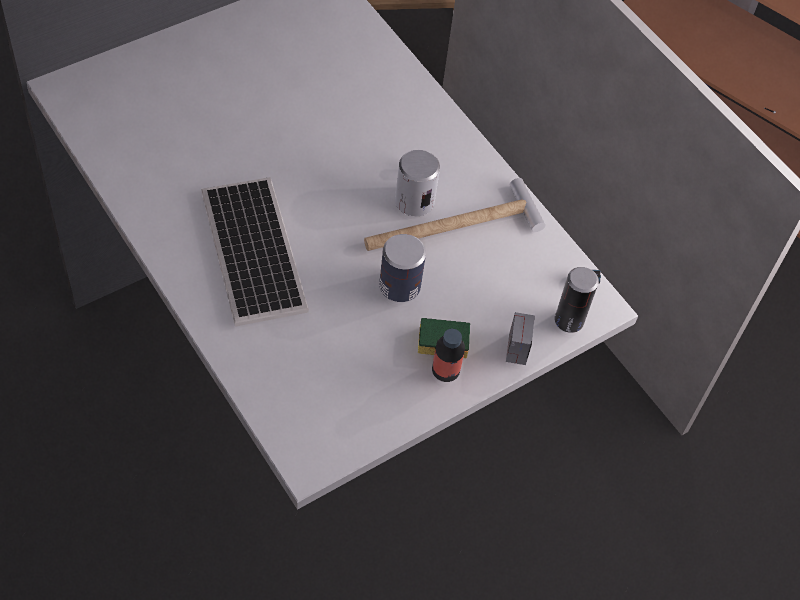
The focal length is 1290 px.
Compute the depth of the keyboard at (254, 252) in camera coordinates. Report lengths in m. No need to be exact. Number only.
Answer: 2.3
distance from camera to the can at (402, 267)? Report lengths in m. No need to be exact. Number only.
Answer: 2.2
The hammer at (471, 218) is how far from the camera? Report lengths in m. No need to be exact. Number only.
Answer: 2.4
Looking at this photo, is pixel (577, 67) or pixel (235, 207) farther from where the picture was taken?
Answer: pixel (577, 67)
So how far away from us is pixel (281, 231) in this picture? Report lengths in m. No need to be exact. Number only.
Answer: 2.3
